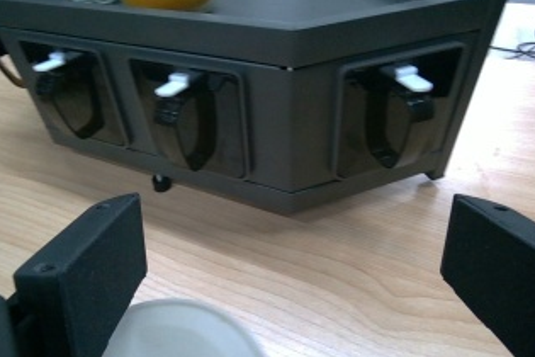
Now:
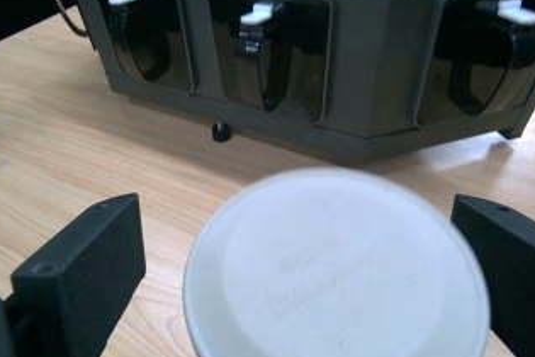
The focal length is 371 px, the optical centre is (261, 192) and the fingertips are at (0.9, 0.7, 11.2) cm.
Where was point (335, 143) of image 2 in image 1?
[264, 196]
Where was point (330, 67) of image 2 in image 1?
[248, 130]
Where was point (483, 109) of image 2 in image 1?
[396, 162]
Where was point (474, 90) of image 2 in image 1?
[391, 142]
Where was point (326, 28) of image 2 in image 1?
[239, 97]
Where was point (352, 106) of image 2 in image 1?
[274, 164]
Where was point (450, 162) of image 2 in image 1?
[380, 205]
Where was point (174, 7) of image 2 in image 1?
[100, 71]
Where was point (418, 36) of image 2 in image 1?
[326, 102]
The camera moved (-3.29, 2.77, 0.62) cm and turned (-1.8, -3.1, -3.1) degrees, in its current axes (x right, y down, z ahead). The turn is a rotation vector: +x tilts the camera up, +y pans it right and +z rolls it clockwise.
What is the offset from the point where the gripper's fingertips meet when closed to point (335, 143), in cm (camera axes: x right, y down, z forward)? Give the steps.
Same point in image 1: (264, 196)
Lens distortion: small
Without the rotation = (264, 196) rotated by (1.8, 3.1, 3.1) degrees = (284, 185)
Shift in x = 284 - 335 = -51 px
Pixels from centre = 284 - 261 = 23 px
Depth = (focal length * move right - pixels from centre * move ahead) / shift = (371 * (-3.29) - 23 * 0.62) / (-51) = (-1220.59 - 14.26) / (-51) = -1234.85 / (-51) = 24.2 cm
Right of the camera = (x - centre x) * depth / focal length = (335 - 261) * 24.2 / 371 = 4.8 cm
Down from the camera = (y - centre y) * depth / focal length = (143 - 192) * 24.2 / 371 = -3.2 cm
Offset = (right, down, depth) - fingertips = (4.8, -3.2, 24.2) - (0.9, 0.7, 11.2) = (3.9, -3.9, 13.0) cm
Would the fingertips close on that exact spot? no
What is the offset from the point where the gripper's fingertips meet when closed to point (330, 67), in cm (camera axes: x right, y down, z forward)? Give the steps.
Same point in image 1: (248, 130)
Lens distortion: small
Without the rotation = (248, 130) rotated by (1.8, 3.1, 3.1) degrees = (272, 118)
Shift in x = 272 - 330 = -58 px
Pixels from centre = 272 - 261 = 11 px
Depth = (focal length * move right - pixels from centre * move ahead) / shift = (371 * (-3.29) - 11 * 0.62) / (-58) = (-1220.59 - 6.82) / (-58) = -1227.41 / (-58) = 21.2 cm
Right of the camera = (x - centre x) * depth / focal length = (330 - 261) * 21.2 / 371 = 3.9 cm
Down from the camera = (y - centre y) * depth / focal length = (67 - 192) * 21.2 / 371 = -7.1 cm
Offset = (right, down, depth) - fingertips = (3.9, -7.1, 21.2) - (0.9, 0.7, 11.2) = (3.0, -7.8, 10.0) cm
Would the fingertips close on that exact spot? no
